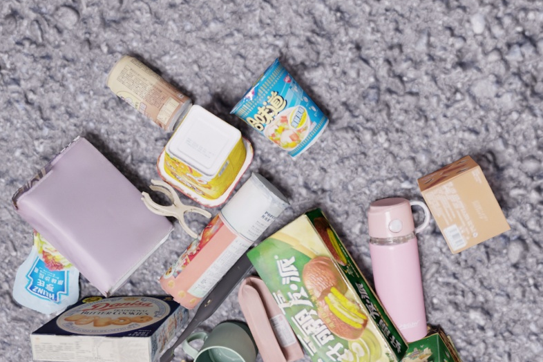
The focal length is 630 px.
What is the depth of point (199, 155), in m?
0.806
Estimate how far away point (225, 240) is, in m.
0.889
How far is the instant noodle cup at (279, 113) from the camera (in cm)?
86.1
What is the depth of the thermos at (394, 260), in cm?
89.4
